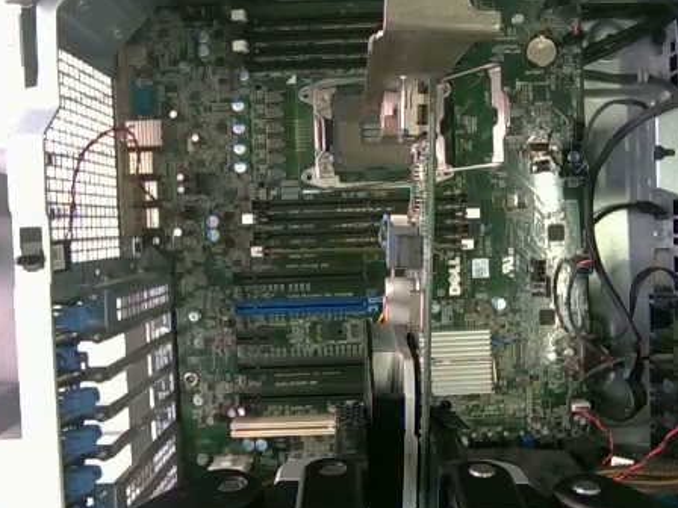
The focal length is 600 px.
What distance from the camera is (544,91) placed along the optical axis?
395 millimetres

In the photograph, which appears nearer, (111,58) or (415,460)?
(415,460)

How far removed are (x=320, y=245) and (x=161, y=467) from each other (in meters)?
0.17

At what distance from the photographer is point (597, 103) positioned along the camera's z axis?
400 millimetres

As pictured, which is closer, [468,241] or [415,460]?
[415,460]

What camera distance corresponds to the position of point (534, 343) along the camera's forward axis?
0.40m

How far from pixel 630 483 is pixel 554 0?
307 millimetres

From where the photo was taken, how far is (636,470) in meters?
0.33

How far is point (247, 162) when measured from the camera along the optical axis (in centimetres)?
40.5

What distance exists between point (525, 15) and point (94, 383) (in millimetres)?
347

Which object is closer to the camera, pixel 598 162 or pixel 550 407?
pixel 598 162

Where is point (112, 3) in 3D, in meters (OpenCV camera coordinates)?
(-0.121, -0.135, 0.322)

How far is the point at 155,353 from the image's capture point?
38.0 cm

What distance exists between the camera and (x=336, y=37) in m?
0.40

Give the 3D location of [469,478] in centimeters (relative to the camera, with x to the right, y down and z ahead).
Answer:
(2.3, 3.9, 10.3)

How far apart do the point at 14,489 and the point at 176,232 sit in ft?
0.76

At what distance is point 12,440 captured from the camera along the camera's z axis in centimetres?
44.7

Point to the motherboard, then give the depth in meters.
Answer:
(297, 313), 0.411 meters
